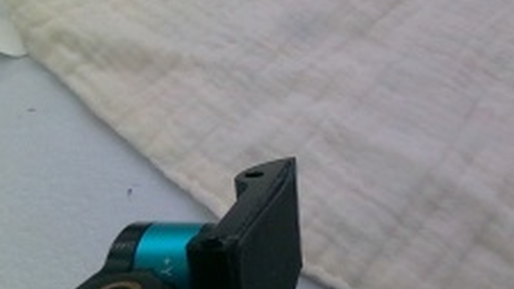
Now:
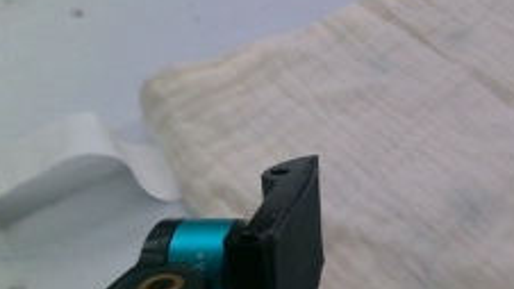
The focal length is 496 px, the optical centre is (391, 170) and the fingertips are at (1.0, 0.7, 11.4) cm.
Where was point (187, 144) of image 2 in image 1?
out of view
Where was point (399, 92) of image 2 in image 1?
out of view
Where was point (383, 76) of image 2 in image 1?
out of view
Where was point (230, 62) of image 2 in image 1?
out of view
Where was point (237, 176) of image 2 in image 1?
[77, 23]
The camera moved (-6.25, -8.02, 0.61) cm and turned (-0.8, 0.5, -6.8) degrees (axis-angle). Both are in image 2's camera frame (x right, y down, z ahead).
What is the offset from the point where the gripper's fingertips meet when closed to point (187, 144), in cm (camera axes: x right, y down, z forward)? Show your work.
In image 1: out of view, so can't triangulate
Estimated depth: about 20.4 cm
Right of the camera = (x - centre x) * depth / focal length = (187 - 391) * 20.4 / 496 = -8.4 cm
Down from the camera = (y - centre y) * depth / focal length = (144 - 170) * 20.4 / 496 = -1.1 cm
Offset = (right, down, depth) - fingertips = (-8.4, -1.1, 20.4) - (1.0, 0.7, 11.4) = (-9.4, -1.8, 9.0) cm
Between the fingers? no
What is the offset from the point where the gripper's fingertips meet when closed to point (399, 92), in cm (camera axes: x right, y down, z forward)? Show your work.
In image 1: out of view, so can't triangulate
Estimated depth: about 22.9 cm
Right of the camera = (x - centre x) * depth / focal length = (399 - 391) * 22.9 / 496 = 0.4 cm
Down from the camera = (y - centre y) * depth / focal length = (92 - 170) * 22.9 / 496 = -3.6 cm
Offset = (right, down, depth) - fingertips = (0.4, -3.6, 22.9) - (1.0, 0.7, 11.4) = (-0.6, -4.3, 11.5) cm
Between the fingers? no
